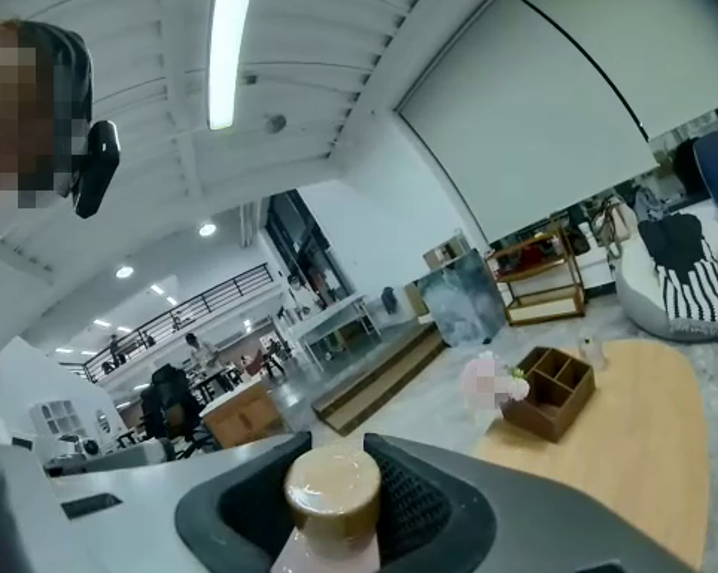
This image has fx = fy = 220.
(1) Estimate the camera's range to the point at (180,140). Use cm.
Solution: 143 centimeters.
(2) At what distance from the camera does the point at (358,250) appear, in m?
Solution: 3.81 meters.
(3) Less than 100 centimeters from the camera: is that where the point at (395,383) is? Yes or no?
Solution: No.
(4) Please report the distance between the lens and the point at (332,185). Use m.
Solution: 3.57 meters.
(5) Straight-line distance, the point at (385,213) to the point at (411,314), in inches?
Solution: 58 inches.
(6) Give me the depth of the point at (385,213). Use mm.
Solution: 3033 millimeters.
